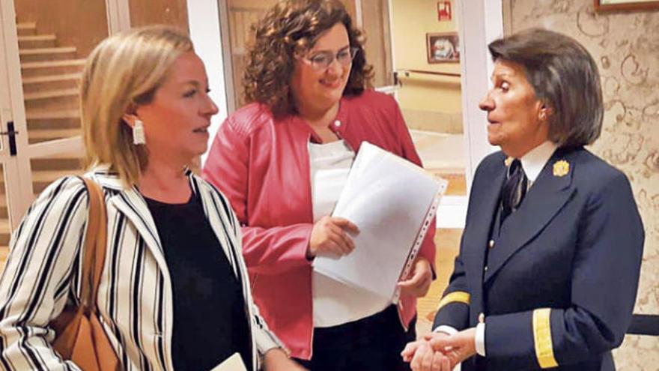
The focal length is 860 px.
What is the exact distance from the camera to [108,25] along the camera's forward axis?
14.6 ft

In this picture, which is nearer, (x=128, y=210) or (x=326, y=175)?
(x=128, y=210)

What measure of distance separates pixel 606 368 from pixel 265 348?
2.11 ft

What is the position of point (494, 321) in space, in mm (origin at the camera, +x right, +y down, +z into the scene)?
(306, 251, 1594)

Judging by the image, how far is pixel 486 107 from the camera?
1624mm

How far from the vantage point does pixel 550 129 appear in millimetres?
1588

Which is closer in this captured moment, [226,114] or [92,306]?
[92,306]

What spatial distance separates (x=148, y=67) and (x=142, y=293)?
0.37 m

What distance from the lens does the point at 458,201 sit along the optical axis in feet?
10.3

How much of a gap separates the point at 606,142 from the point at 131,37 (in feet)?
5.41

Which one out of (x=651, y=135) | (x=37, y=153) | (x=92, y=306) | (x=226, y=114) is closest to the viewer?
(x=92, y=306)

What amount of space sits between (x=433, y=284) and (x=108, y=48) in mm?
3380

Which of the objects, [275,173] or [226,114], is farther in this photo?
[226,114]

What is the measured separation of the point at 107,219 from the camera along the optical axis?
1.37 meters

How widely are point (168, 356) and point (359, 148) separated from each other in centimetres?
84

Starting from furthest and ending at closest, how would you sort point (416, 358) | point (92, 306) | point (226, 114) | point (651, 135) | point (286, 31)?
point (226, 114), point (651, 135), point (286, 31), point (416, 358), point (92, 306)

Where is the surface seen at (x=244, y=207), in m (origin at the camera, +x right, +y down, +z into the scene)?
(-0.20, 0.05, 2.06)

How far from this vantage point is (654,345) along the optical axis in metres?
2.63

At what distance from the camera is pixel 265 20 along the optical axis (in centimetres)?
205

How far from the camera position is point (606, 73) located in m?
2.56

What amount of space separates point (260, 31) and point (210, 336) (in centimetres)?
86

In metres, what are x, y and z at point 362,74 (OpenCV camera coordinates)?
(0.08, -0.28, 2.16)

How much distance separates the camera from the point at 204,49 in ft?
10.8
